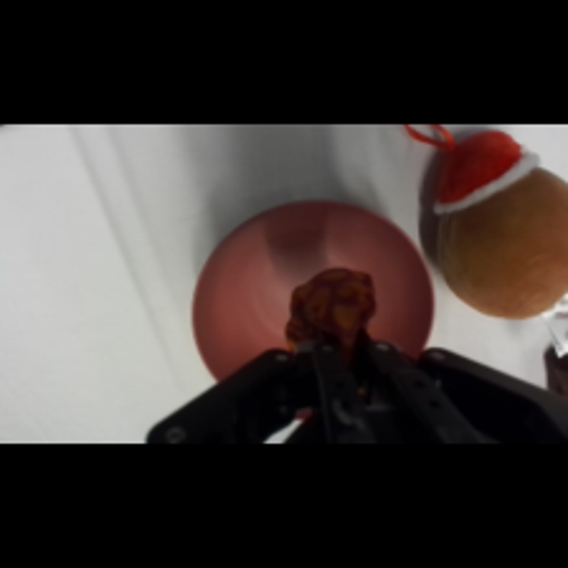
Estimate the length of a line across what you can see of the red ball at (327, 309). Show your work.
Physical size ≈ 4.0 cm
Edge pixels: (291, 305), (371, 315)
Apparent size = √((371 - 291)² + (315 - 305)²) = 81 px
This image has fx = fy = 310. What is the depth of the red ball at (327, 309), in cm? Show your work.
Depth = focal length · physical size / apparent size = 310 · 4.0 / 81 = 15.3 cm
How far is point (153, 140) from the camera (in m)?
0.235
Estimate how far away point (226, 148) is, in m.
0.237
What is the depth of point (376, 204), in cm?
25.3
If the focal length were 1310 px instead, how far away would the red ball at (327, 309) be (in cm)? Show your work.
Depth = focal length · physical size / apparent size = 1310 · 4.0 / 81 = 64.7 cm
